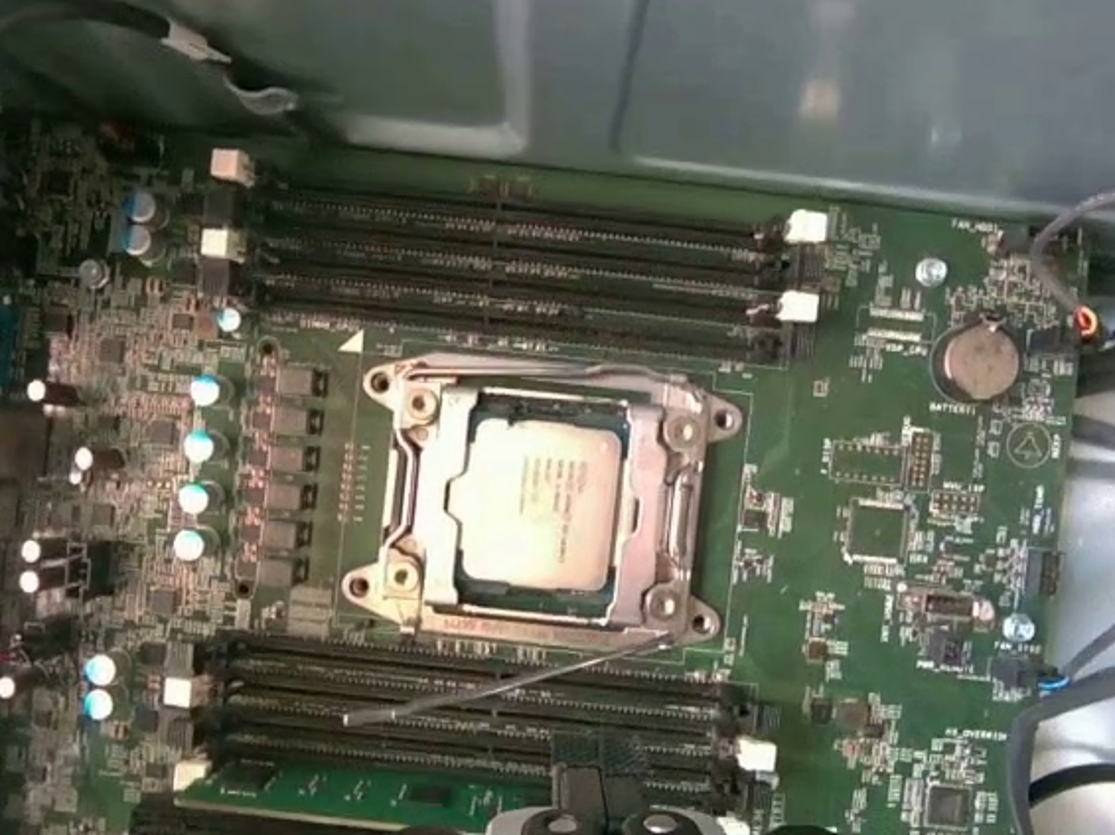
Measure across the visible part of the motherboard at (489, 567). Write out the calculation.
Physical size ≈ 28.9 cm
Endpoints: (25, 526), (1047, 618)
Size in pixels = √((1047 - 25)² + (618 - 526)²) = 1026 px
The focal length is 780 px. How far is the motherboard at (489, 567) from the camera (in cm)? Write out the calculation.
Distance = focal length × physical size / size in pixels = 780 × 28.9 / 1026 = 22.0 cm
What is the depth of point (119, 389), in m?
0.218
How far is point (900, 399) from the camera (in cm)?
21.8
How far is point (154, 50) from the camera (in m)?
0.177
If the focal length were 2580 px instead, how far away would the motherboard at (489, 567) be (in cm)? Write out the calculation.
Distance = focal length × physical size / size in pixels = 2580 × 28.9 / 1026 = 72.7 cm
